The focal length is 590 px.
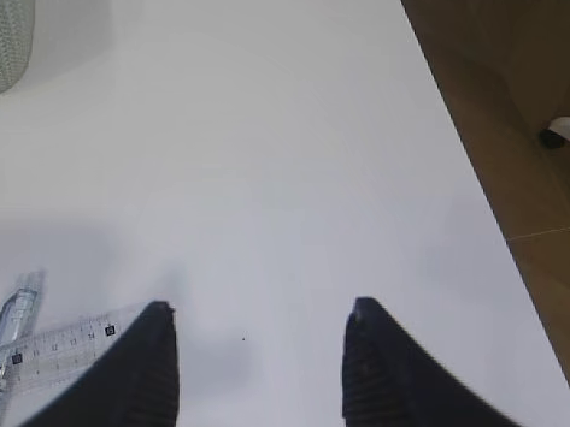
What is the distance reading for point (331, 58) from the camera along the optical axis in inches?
17.91

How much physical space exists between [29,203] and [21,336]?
0.085 meters

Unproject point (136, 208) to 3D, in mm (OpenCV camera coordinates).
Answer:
(-95, -3, 375)

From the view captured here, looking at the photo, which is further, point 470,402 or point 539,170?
point 539,170

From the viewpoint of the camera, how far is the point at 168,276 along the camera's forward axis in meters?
0.360

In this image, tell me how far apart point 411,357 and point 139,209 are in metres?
0.305

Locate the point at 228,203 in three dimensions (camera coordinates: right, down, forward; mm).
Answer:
(-37, -6, 387)

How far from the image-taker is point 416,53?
471 mm

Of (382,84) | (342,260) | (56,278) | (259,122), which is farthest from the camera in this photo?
(382,84)

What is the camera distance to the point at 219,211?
1.260 ft

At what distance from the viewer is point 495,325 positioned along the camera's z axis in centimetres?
38.2

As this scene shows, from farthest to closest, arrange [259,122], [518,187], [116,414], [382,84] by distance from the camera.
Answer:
[518,187] > [382,84] > [259,122] > [116,414]

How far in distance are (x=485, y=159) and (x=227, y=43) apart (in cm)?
98.2

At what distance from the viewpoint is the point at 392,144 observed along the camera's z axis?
0.429 meters

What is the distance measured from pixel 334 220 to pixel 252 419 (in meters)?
0.136

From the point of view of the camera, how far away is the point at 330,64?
452 millimetres

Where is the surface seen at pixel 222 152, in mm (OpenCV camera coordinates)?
(-43, -42, 403)

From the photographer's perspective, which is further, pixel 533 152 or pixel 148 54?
pixel 533 152

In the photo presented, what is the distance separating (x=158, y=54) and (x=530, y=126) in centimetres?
113.6

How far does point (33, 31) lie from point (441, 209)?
0.317 m

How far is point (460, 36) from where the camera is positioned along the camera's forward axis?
56.99 inches

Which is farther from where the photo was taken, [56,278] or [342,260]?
[342,260]

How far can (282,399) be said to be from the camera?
1.117ft
